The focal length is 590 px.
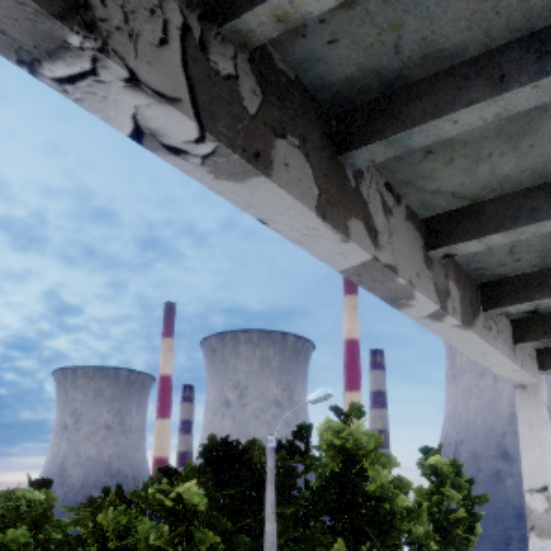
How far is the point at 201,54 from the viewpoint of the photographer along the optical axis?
9.07 ft

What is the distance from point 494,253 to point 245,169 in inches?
113

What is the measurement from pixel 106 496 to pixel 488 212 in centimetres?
2312

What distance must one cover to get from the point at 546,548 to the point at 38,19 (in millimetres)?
6584

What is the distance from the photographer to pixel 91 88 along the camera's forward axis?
2.46 metres

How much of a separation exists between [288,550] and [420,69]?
70.4 ft

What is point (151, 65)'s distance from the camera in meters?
2.49

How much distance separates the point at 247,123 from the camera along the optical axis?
292 centimetres

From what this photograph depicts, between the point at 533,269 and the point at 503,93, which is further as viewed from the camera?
the point at 533,269

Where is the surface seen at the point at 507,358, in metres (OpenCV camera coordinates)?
(2.38, 0.86, 5.75)

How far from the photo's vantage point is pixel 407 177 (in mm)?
4159

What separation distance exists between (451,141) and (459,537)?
3350cm

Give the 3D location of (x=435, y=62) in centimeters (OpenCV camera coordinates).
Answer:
(87, -110, 328)

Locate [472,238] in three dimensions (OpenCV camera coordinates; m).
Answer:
(1.45, -0.25, 4.26)

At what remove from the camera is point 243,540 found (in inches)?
776

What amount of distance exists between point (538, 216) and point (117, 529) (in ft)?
66.5

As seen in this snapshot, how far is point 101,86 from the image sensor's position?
2.45 meters

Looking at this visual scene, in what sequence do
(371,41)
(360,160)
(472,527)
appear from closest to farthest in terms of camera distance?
(371,41), (360,160), (472,527)

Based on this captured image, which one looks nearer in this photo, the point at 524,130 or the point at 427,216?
the point at 524,130

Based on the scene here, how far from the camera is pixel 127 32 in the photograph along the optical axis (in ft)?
7.97

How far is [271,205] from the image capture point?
10.4 ft

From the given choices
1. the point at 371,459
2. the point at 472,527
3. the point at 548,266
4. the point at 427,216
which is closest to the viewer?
the point at 427,216

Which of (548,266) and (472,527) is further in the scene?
(472,527)
